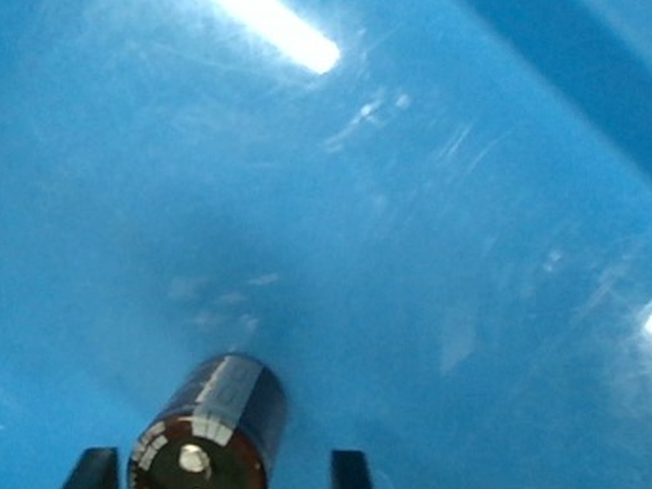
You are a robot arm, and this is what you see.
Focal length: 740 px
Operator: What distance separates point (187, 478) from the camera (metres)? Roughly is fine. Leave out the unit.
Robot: 0.15
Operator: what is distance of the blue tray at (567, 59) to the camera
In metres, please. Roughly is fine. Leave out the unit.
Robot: 0.17
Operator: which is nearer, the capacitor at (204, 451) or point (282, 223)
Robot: capacitor at (204, 451)
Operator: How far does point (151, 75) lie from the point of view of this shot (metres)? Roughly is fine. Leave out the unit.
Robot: 0.19
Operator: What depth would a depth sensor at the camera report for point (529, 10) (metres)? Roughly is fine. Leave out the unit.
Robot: 0.17
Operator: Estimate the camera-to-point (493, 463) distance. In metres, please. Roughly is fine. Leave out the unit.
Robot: 0.20
